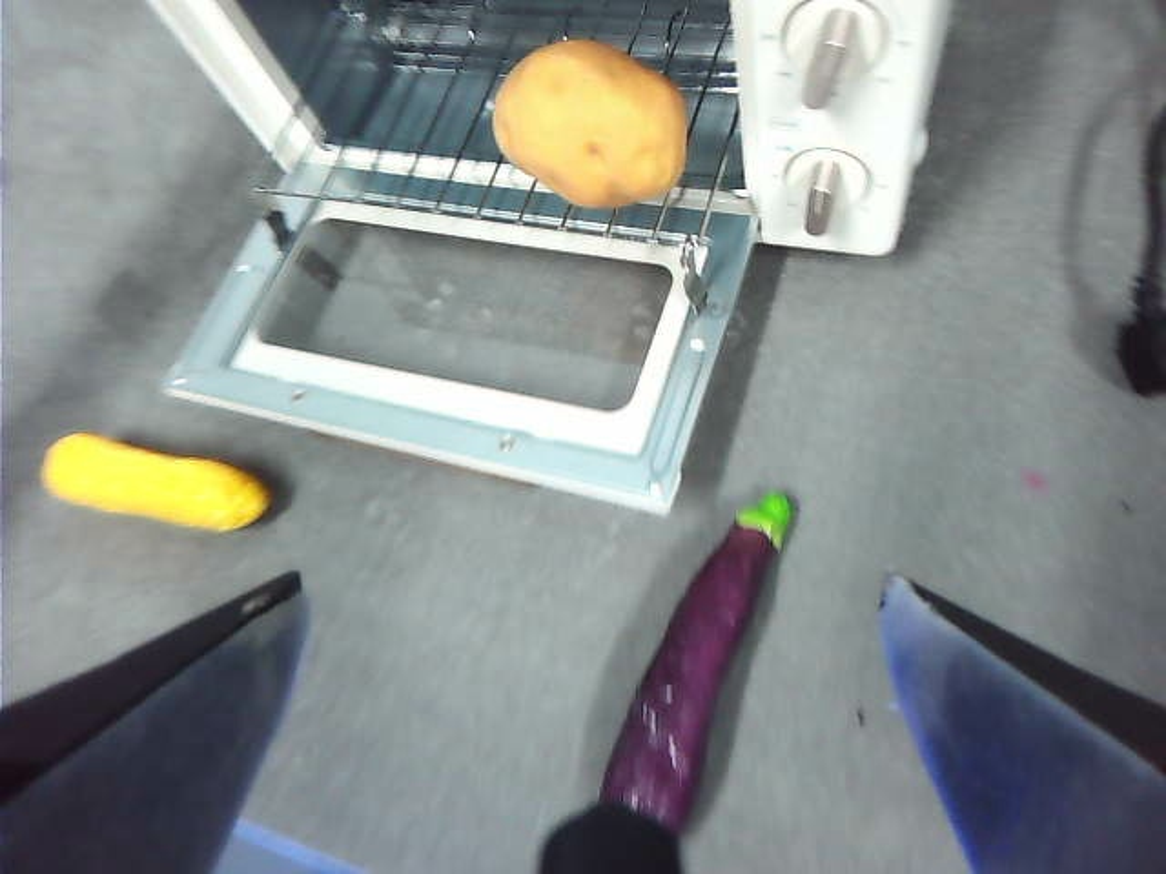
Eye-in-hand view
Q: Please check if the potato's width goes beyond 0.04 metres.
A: yes
